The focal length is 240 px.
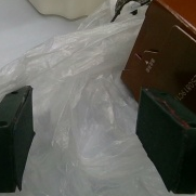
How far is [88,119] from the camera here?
0.108 metres

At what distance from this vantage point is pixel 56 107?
10.9cm

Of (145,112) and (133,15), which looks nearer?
(145,112)

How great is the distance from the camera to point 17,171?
6.7 centimetres

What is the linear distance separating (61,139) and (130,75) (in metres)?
0.046

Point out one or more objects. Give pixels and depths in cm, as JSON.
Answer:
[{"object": "bag", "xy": [77, 81], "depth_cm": 12.0}]

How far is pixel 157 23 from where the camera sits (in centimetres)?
9.2

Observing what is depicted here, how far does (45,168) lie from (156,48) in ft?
0.216

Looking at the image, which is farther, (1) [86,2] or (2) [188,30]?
(1) [86,2]

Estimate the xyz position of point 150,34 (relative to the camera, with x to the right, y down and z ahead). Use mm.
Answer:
(21, -25, 97)

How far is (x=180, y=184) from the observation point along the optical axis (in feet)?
0.234

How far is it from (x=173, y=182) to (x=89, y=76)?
0.068 m

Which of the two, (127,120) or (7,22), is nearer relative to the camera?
(127,120)

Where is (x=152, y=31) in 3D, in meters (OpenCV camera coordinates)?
(0.021, -0.026, 0.096)

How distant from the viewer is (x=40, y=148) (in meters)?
0.098

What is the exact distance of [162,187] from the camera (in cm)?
9.8

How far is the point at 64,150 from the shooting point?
99 mm

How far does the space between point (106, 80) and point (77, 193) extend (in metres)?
0.058
